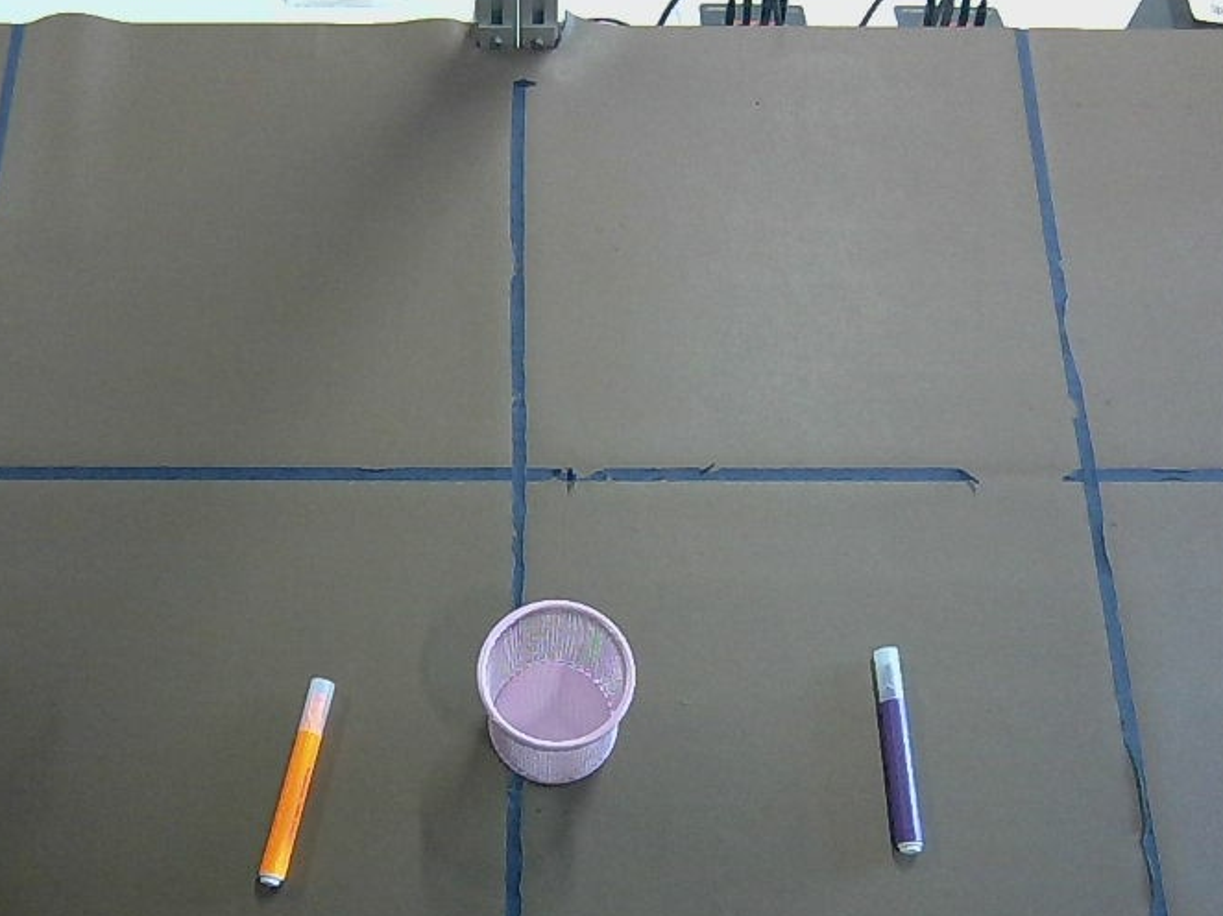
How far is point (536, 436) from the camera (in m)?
0.914
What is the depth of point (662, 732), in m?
0.833
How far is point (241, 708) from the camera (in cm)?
83.7
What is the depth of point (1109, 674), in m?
0.850
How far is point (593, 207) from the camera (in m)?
0.984
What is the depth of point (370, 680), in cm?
84.8
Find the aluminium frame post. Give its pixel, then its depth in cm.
(518, 6), 98.9 cm
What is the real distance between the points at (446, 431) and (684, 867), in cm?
34.5
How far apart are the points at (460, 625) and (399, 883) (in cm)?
17.5
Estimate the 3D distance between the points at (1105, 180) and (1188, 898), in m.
0.544
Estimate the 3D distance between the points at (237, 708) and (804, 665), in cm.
37.2
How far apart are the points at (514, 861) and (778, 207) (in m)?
0.534
